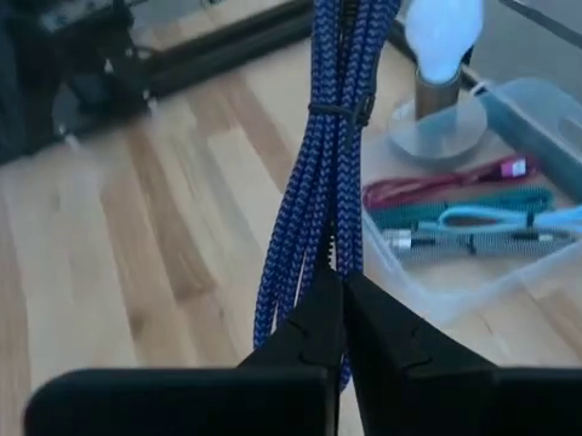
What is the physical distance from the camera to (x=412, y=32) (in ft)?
1.002

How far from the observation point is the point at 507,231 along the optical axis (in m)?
0.297

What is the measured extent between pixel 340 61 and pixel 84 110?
44.8cm

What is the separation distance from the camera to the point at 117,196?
417mm

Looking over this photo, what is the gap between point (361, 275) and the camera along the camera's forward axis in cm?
10.1

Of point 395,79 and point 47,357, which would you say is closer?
point 47,357

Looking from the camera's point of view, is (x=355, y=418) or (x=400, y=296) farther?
(x=400, y=296)

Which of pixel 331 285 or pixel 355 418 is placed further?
pixel 355 418

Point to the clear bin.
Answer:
(535, 230)

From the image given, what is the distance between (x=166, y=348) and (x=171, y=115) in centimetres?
27.7

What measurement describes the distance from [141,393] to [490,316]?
1.009 ft

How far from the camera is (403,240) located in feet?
1.044

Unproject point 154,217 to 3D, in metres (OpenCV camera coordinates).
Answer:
(-0.135, -0.001, 0.394)

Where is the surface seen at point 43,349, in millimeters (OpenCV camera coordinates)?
(-210, 111, 337)

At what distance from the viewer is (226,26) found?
1.703ft

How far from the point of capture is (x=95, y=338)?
1.098 feet

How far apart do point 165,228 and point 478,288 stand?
28.3 centimetres

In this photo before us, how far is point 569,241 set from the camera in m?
0.288
